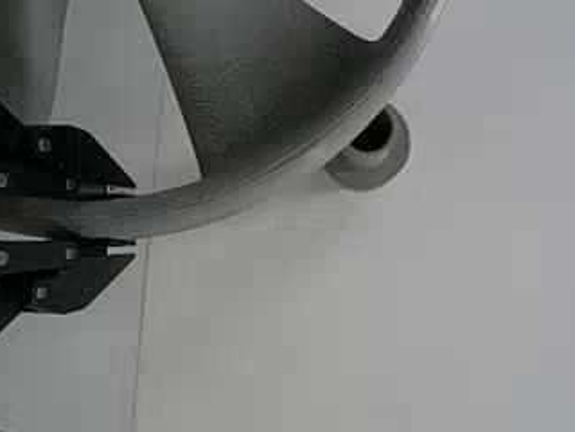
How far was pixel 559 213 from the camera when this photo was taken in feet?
1.116

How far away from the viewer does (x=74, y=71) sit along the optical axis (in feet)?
1.333

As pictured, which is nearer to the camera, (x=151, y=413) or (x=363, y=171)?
(x=363, y=171)

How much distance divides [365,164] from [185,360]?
0.833 feet

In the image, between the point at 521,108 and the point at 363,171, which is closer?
the point at 363,171

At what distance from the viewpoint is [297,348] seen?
36.0cm

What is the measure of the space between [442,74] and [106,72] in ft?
1.098

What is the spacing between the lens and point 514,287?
34.1cm

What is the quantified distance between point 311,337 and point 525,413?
0.648ft

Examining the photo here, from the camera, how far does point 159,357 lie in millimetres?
375

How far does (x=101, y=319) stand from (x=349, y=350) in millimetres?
245

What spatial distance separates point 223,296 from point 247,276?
30mm

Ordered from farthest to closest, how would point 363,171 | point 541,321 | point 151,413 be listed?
point 151,413, point 541,321, point 363,171

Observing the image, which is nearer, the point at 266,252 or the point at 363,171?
the point at 363,171

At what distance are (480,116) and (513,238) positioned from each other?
4.53 inches

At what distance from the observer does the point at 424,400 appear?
0.344 m

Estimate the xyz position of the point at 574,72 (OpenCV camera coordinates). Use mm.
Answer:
(260, -130, 347)

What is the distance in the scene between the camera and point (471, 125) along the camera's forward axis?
0.354m

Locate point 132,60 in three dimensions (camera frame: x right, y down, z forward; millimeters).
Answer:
(-160, -160, 399)

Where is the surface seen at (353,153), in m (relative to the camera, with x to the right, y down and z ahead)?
(0.043, -0.041, 0.254)

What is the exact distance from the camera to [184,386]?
37.1 centimetres

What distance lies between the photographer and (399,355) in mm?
349

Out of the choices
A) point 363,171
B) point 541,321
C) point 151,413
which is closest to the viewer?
point 363,171
